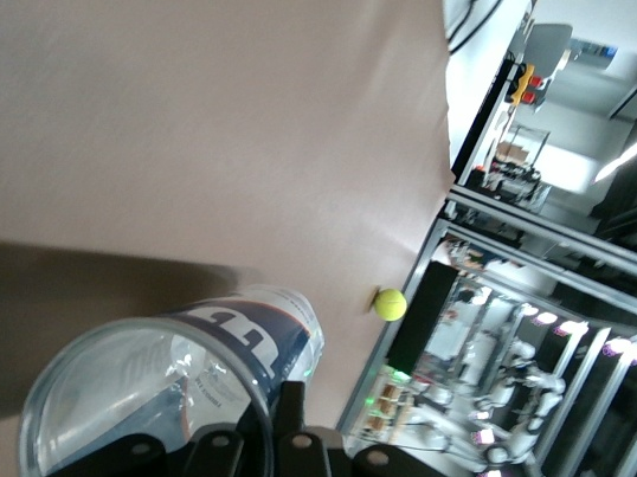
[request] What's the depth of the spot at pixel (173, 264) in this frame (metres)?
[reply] 0.244 m.
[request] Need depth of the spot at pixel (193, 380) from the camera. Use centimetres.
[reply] 19.8 cm.
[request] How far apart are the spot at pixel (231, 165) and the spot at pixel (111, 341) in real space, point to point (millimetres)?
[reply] 127 mm.
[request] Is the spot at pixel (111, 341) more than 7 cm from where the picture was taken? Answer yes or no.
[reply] Yes.
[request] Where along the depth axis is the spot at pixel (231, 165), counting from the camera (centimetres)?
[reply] 25.6 cm.
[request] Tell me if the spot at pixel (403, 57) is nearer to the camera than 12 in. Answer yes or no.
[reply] No.
